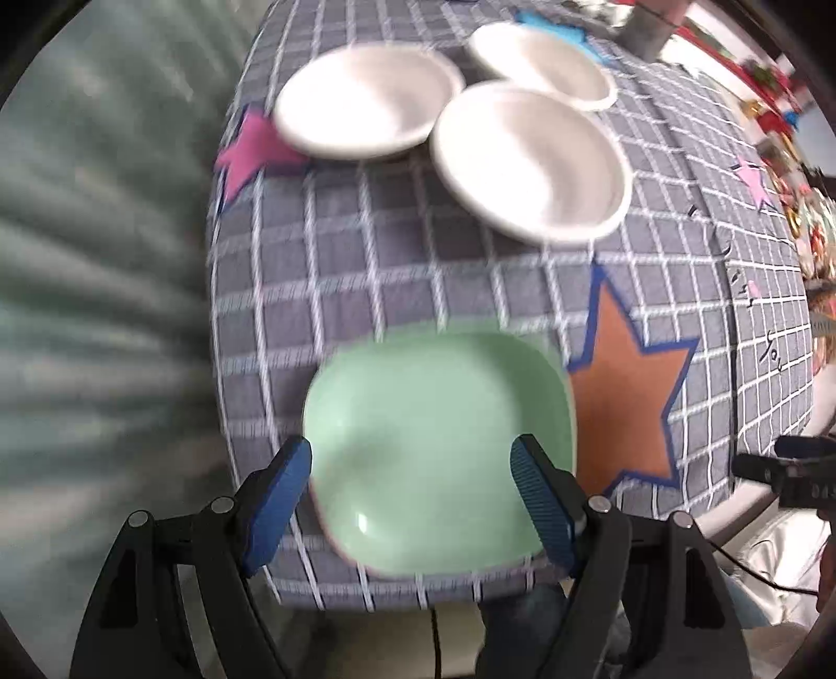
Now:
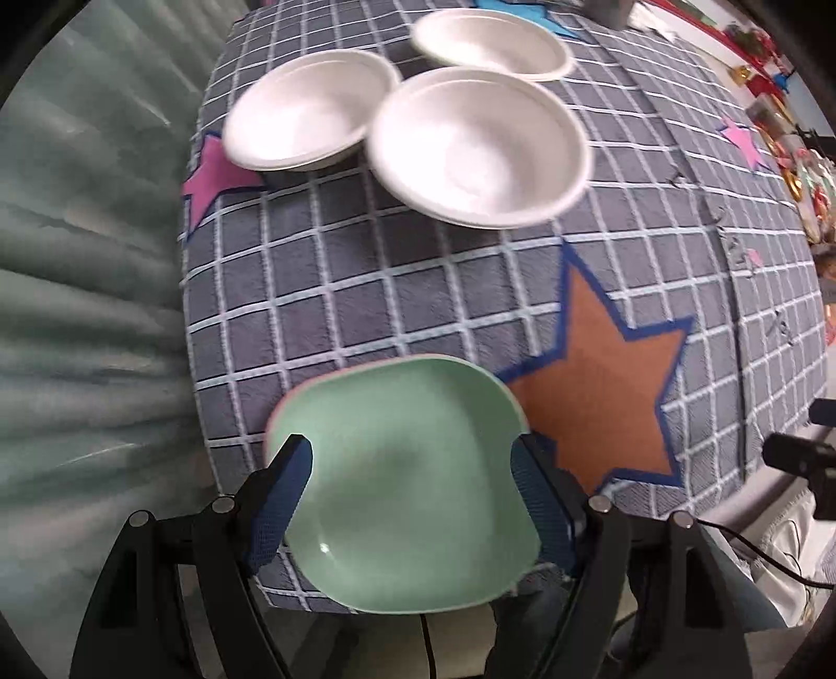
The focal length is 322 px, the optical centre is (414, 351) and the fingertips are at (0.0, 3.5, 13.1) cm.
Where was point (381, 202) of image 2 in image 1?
[431, 201]
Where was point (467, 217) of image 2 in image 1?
[514, 226]
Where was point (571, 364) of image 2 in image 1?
[595, 372]
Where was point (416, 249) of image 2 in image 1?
[463, 249]
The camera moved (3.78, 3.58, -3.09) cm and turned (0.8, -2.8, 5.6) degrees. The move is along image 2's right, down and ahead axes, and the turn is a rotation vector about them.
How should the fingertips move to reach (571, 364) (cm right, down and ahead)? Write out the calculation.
Same point in image 1: (595, 372)
Lens distortion: too large to triangulate
Estimated depth: about 22.6 cm
Right of the camera: about 12.1 cm
Down from the camera: about 1.0 cm
From the fingertips = (right, down, depth) - fingertips = (12.1, 1.0, 22.6) - (0.0, 3.5, 13.1) = (12.1, -2.5, 9.5) cm
If I closed now, would that point be between the fingertips? no
